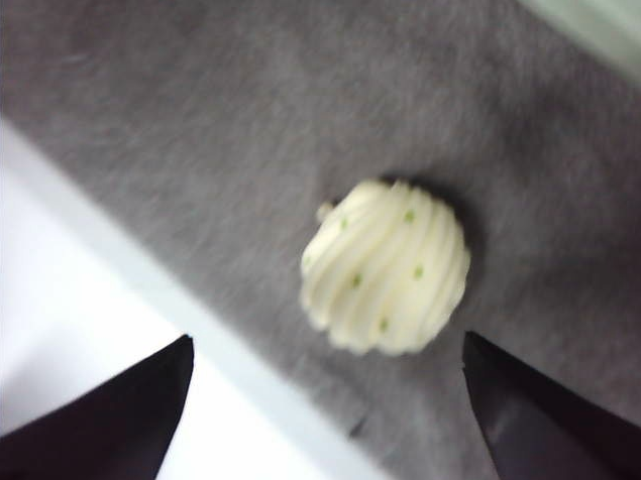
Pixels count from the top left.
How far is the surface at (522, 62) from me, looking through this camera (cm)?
Roughly 15 cm.
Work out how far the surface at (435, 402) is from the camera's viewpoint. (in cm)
Close to 17 cm.
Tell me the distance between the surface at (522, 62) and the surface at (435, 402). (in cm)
My estimate is 12 cm.
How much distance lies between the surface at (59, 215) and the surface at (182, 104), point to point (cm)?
Just about 8 cm.
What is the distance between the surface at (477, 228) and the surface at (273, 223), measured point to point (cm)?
About 8 cm.
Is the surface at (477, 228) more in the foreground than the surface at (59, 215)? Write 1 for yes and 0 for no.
1
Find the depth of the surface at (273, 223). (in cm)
Estimated at 18 cm.
